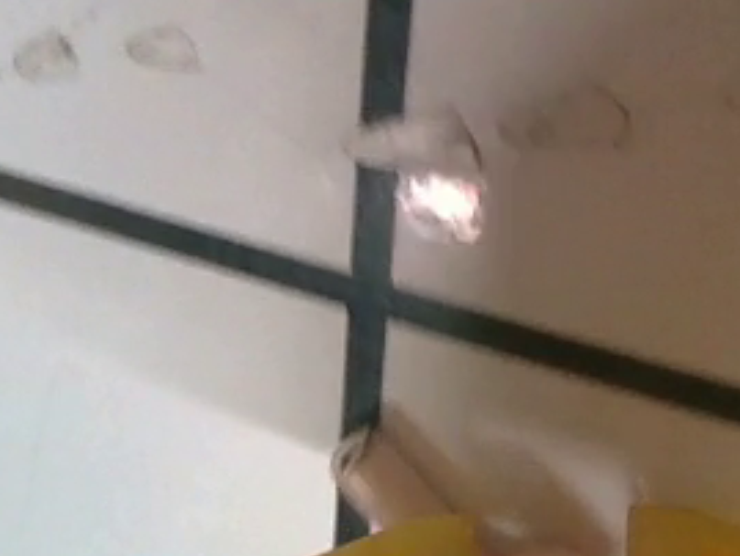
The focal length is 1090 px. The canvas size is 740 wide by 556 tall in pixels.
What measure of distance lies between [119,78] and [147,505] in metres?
0.050

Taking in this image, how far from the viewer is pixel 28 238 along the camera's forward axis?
0.372 feet

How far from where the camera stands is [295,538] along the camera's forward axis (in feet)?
0.385

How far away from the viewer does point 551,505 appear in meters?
0.100

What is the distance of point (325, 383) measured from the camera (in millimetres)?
105

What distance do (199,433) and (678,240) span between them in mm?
56

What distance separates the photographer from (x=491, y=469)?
0.101 metres

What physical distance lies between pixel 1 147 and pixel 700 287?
0.222ft

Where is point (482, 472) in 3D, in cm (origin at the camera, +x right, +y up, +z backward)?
(1.1, -1.8, -10.2)

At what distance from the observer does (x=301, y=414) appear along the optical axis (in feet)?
0.356

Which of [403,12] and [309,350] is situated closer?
[403,12]

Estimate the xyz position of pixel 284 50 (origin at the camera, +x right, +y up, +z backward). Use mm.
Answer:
(-7, 19, -90)

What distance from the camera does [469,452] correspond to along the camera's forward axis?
0.102 m

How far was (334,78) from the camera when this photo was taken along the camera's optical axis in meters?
0.089

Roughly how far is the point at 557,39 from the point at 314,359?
0.040 meters

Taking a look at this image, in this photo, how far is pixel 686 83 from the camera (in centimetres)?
7.6

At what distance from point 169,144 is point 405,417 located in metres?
0.033

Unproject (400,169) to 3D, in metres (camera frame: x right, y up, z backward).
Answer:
(0.003, 0.009, -0.091)

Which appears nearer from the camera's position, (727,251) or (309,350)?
(727,251)

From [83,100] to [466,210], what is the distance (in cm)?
3.7
